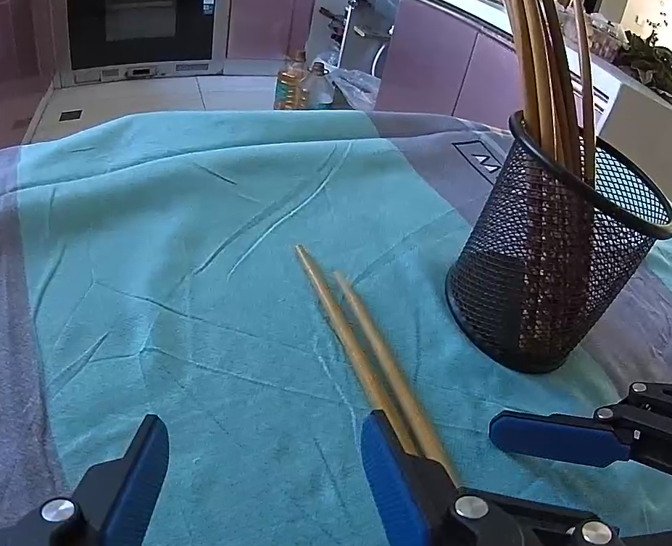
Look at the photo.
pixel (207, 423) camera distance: 5.5 inches.
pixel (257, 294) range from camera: 7.4 inches.
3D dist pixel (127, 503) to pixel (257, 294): 4.8 inches.
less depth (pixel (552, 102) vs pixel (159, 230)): Pixel (552, 102).
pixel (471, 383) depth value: 7.1 inches.
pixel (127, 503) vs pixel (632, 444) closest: Pixel (127, 503).
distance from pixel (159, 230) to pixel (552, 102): 7.4 inches.
